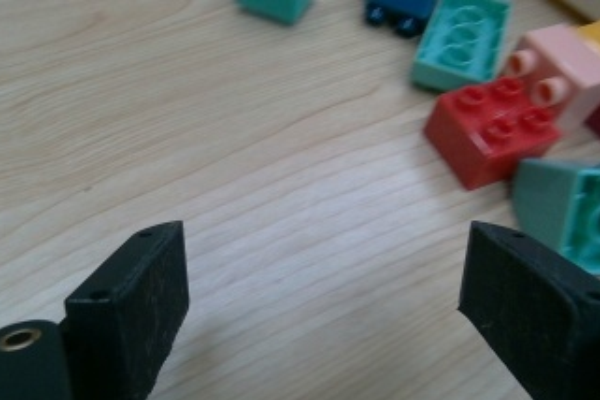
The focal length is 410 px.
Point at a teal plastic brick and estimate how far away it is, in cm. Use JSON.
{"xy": [455, 62], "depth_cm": 16.6}
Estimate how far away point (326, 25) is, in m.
0.194
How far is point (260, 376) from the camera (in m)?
0.110
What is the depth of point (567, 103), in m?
0.140
